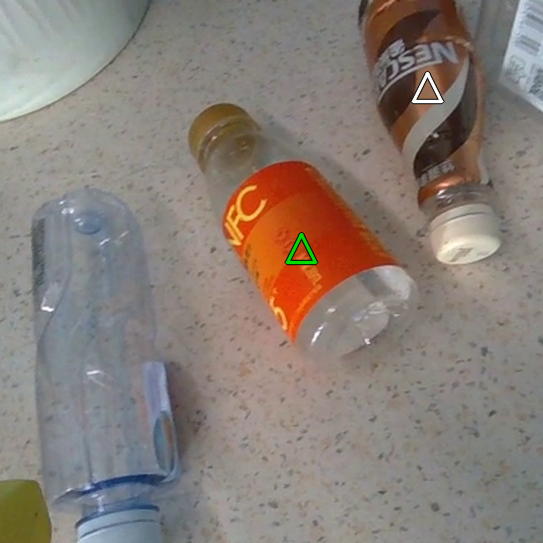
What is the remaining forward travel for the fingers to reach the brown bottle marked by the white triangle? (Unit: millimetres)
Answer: 214
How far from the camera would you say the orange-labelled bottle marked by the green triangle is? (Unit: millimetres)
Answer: 227
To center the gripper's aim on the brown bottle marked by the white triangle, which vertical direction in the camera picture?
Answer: up
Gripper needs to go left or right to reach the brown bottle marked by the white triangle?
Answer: right
